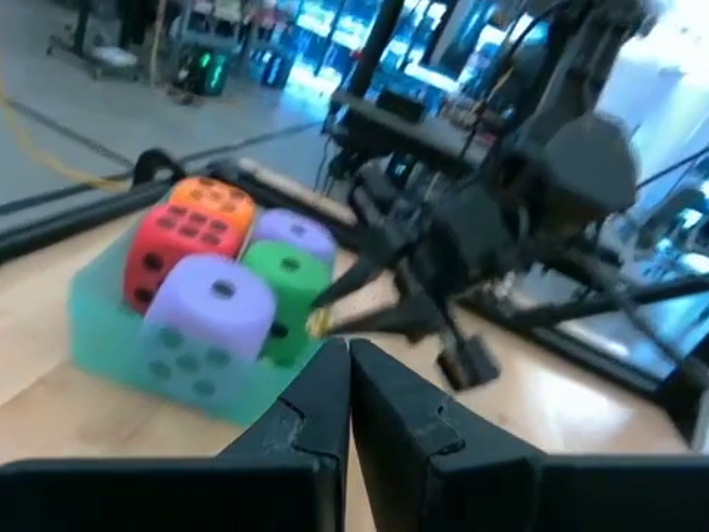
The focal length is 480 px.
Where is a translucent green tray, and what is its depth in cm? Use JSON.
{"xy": [108, 349], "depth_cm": 32.0}
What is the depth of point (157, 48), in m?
4.416
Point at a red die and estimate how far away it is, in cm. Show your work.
Location: (179, 231)
Endpoints: (124, 275), (216, 218)
Size in the image = √((216 − 124)² + (275 − 218)²) = 108 px
True size ≈ 9.1 cm
Depth = focal length × true size / size in the image = 480 × 9.1 / 108 = 40.4 cm
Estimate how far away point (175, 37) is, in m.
4.397
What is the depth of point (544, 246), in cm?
33.6
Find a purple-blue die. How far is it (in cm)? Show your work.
Location: (281, 226)
Endpoints: (257, 221), (335, 248)
Size in the image = √((335 − 257)² + (248 − 221)²) = 83 px
True size ≈ 8.1 cm
Depth = focal length × true size / size in the image = 480 × 8.1 / 83 = 46.8 cm
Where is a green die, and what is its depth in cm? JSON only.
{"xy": [297, 275], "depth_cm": 39.6}
